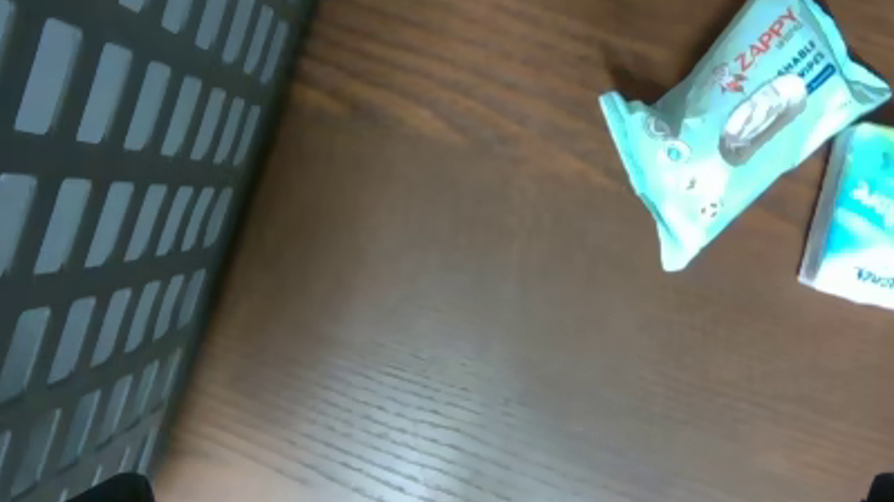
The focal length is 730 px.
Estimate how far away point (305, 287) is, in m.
0.35
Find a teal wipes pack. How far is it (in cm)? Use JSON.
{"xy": [776, 90], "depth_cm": 29.6}
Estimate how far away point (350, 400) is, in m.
0.35
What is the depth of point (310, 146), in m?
0.35
